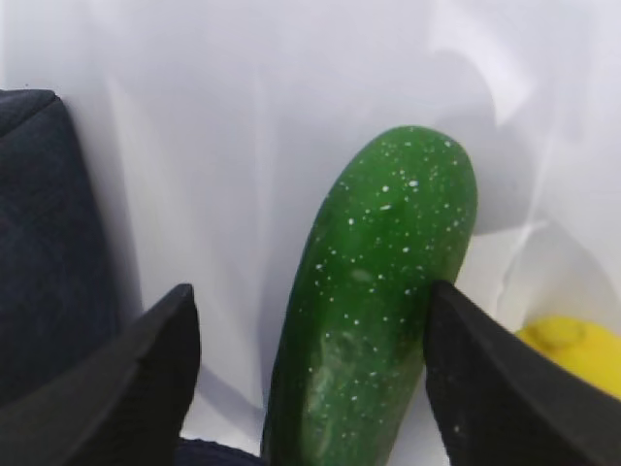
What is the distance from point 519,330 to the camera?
14.1 cm

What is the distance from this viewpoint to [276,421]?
0.146 m

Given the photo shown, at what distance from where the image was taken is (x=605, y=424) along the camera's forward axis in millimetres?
64

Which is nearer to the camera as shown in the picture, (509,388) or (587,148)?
(509,388)

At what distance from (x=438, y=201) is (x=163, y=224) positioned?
13.9 cm

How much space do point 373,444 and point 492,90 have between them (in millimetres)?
105

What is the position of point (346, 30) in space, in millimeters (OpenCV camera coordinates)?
(11, -59, 152)

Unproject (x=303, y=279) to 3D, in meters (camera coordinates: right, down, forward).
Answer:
(-0.003, 0.018, 0.136)

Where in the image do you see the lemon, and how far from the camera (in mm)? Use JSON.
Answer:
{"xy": [572, 352], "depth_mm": 119}

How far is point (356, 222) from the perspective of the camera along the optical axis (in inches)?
4.83

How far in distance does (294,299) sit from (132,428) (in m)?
0.066

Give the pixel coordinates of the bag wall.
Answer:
[49,244]

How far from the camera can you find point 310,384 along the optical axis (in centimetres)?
13.4

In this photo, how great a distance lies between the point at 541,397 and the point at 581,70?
0.088 m

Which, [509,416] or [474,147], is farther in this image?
[474,147]

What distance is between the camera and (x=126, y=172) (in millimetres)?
219

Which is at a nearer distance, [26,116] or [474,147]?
[474,147]

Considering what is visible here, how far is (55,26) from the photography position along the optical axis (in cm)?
22.0

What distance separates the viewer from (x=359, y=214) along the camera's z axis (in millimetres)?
122
